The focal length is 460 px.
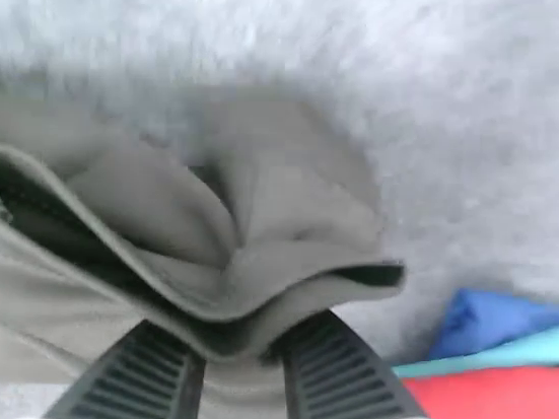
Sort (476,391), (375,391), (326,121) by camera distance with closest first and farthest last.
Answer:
1. (375,391)
2. (476,391)
3. (326,121)

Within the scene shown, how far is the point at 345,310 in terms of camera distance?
0.27 m

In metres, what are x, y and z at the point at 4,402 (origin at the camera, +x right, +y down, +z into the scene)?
(-0.157, 0.110, 0.260)

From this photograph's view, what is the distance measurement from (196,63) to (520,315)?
22.5 cm

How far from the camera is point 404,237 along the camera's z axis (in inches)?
10.58

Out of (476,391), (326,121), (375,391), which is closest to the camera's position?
(375,391)

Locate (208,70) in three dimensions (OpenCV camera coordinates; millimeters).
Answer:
(-37, -73, 242)

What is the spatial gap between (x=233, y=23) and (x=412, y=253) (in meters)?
0.16

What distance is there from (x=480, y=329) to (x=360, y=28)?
0.17 metres

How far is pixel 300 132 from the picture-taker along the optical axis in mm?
228

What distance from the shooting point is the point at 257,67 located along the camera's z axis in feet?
0.80

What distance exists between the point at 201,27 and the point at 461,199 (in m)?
0.17

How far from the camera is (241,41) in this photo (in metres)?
0.24

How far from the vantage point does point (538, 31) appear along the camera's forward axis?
255mm

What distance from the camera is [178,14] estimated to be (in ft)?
0.77

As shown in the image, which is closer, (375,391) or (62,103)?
(375,391)

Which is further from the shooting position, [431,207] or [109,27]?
[431,207]

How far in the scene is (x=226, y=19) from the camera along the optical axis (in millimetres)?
238

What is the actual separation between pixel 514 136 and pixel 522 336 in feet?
0.37

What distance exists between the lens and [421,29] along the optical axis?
0.25 metres

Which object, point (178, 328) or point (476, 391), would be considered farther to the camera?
point (476, 391)

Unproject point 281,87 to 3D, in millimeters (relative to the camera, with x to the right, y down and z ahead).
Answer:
(1, -66, 247)

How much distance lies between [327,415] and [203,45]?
205 millimetres
